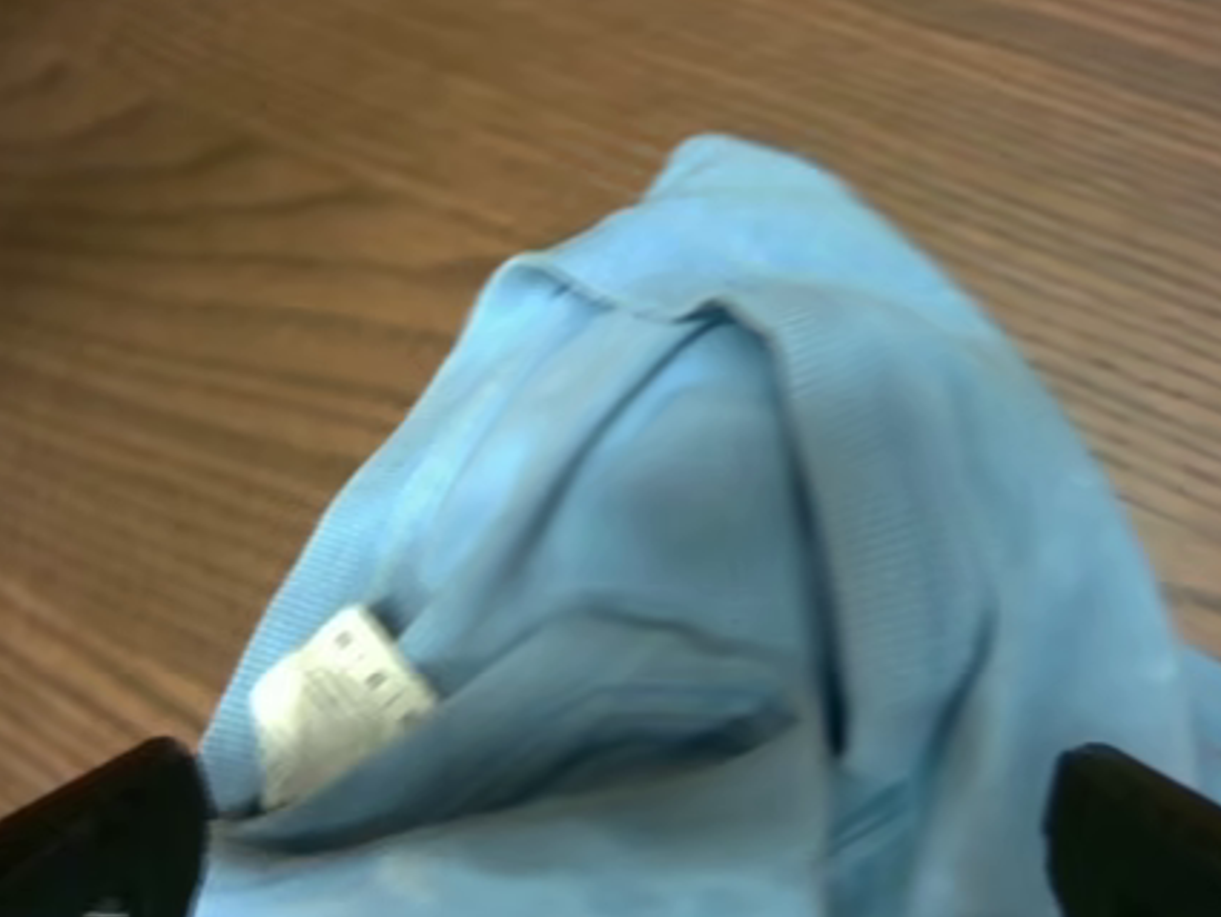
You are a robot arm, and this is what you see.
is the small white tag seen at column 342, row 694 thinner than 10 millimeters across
No.
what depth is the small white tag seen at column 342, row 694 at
Around 159 millimeters.
